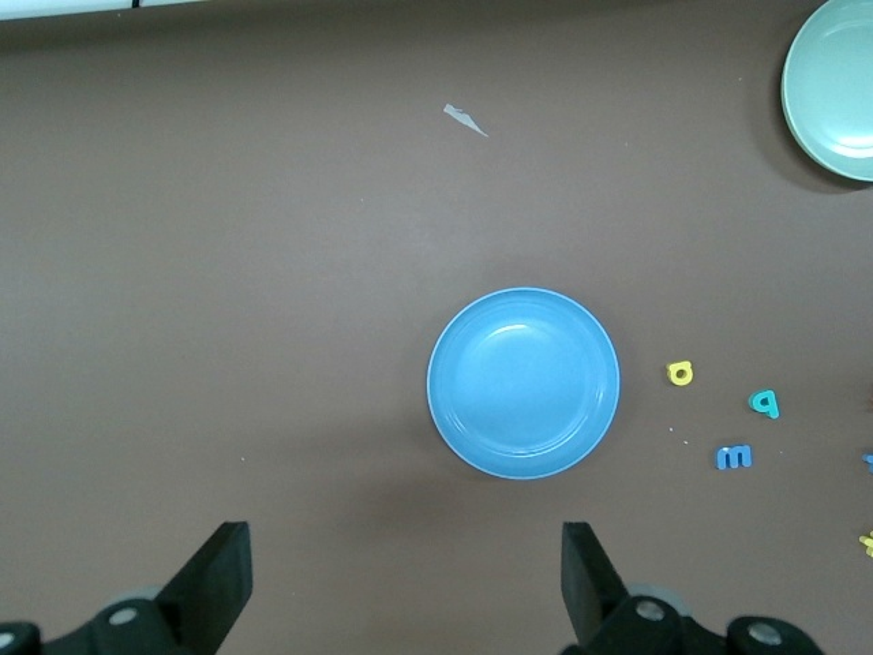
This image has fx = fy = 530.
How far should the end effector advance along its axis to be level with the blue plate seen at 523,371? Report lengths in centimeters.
39.4 centimeters.
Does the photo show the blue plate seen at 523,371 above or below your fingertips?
Above.
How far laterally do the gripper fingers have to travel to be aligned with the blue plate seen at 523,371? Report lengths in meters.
Right: 0.096 meters.
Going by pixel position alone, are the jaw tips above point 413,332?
No.
